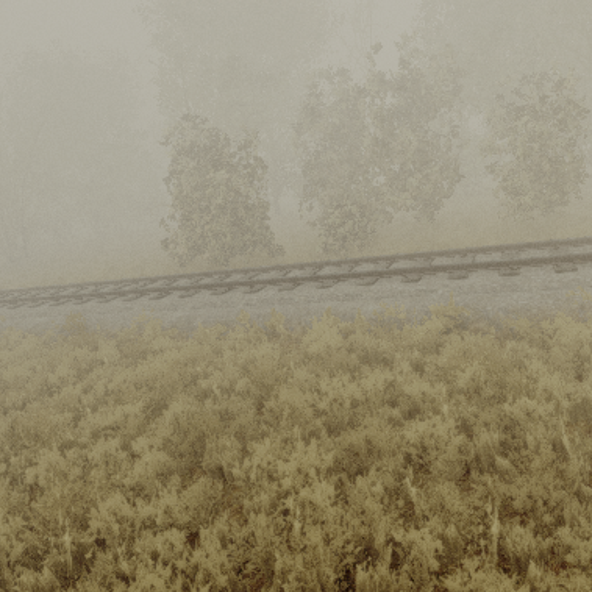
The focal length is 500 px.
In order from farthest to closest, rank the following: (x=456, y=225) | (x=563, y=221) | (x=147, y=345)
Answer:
1. (x=456, y=225)
2. (x=563, y=221)
3. (x=147, y=345)

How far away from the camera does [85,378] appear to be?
33.7ft

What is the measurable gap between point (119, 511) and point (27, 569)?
0.93 meters

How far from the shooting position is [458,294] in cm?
986

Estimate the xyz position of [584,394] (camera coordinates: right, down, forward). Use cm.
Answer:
(341, 110, 615)

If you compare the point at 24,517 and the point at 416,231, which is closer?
the point at 24,517

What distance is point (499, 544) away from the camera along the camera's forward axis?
15.2 ft

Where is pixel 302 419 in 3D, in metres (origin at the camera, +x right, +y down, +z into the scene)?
(0.08, 1.50, 6.68)

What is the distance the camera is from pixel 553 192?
1432 cm

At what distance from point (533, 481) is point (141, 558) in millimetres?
3577

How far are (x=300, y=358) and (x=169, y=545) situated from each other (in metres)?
4.28

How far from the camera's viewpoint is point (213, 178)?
17538 millimetres

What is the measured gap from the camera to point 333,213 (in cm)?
1698

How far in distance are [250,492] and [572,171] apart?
502 inches

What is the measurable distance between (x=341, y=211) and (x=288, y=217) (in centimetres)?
1448

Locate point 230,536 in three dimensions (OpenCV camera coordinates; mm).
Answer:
(-591, 2097, 4894)

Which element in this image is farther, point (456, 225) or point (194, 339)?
point (456, 225)

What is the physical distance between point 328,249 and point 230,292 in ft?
18.1

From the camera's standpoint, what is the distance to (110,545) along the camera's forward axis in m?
5.16

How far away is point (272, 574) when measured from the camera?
490 centimetres

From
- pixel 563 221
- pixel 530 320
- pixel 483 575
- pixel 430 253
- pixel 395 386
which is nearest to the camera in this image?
pixel 483 575

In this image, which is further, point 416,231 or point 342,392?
point 416,231
